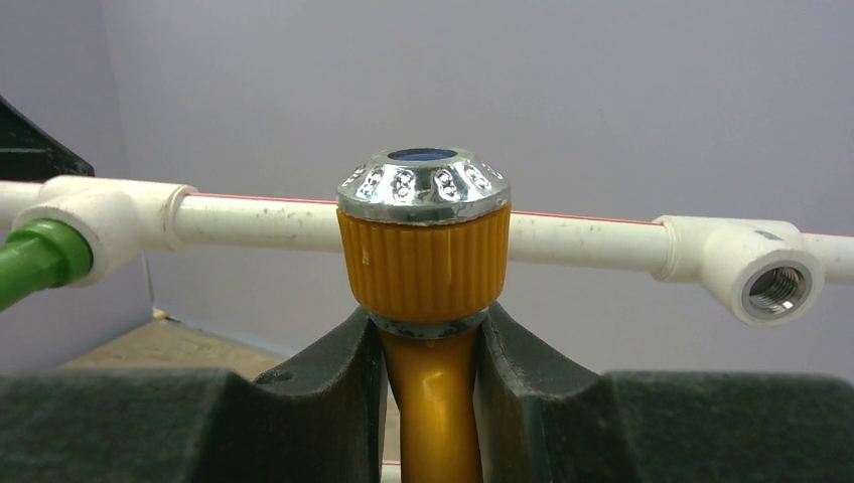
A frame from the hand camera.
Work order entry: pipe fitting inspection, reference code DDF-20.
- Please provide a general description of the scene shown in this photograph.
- Dark gripper jaws hold an upright orange-yellow object with a ribbed collar and a shiny silver cap. Behind it, a white pipe with a red stripe runs across the view, with a fitting on either side and a green piece attached at the left. The background consists of plain, pale greyish walls and a brownish surface below.
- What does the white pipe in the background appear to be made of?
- It appears to be plastic.
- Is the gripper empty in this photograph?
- No, the gripper is holding an orange-yellow object.
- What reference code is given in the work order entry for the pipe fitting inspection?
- The reference code given is DDF-20.
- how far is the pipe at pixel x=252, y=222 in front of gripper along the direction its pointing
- About 0.053m, forward only.
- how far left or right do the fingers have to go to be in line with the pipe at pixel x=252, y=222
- Just about 0.082m left.
